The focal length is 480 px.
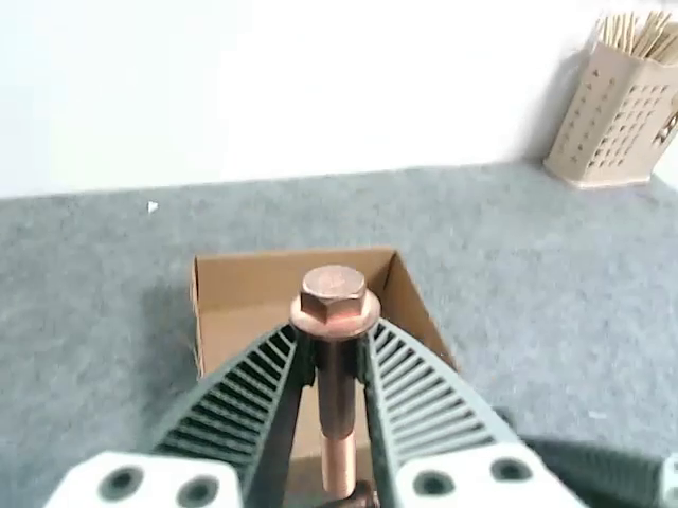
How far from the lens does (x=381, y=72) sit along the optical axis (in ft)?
1.568

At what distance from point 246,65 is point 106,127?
133 millimetres

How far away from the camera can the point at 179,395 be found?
11.98 inches

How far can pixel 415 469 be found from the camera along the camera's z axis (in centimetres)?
7.4

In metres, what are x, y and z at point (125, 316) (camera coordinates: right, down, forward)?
(-0.153, 0.046, 0.344)

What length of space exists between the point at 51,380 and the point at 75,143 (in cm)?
21.4

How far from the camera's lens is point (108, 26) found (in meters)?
0.367

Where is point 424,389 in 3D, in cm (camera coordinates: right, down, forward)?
(1.7, 2.7, 9.5)

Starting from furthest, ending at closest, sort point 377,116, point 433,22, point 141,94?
point 377,116 > point 433,22 > point 141,94

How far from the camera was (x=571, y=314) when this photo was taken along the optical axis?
1.389 ft

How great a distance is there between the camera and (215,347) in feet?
1.094

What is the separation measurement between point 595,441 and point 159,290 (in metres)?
0.332

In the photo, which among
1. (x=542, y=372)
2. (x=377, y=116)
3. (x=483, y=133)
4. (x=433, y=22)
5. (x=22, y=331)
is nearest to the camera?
(x=22, y=331)

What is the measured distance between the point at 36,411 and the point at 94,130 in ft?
0.787

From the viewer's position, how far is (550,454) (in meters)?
0.178

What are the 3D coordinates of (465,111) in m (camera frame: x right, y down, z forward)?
(0.145, -0.161, 0.548)

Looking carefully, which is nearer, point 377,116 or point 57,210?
point 57,210

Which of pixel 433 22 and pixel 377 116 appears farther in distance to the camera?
pixel 377 116

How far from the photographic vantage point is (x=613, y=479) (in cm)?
16.4

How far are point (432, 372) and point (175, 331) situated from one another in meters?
0.278

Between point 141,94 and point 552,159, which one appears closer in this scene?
point 141,94

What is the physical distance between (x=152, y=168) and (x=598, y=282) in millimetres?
441

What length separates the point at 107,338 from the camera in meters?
0.328
